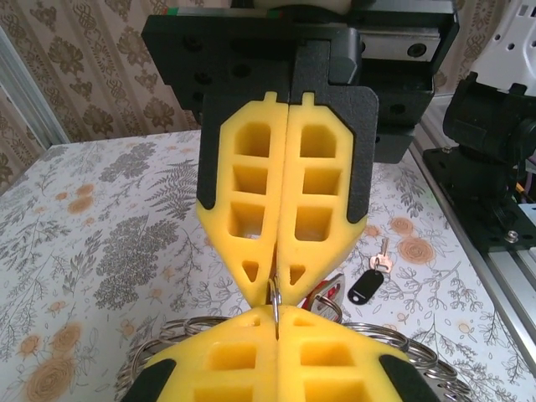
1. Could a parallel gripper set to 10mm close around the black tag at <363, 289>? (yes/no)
no
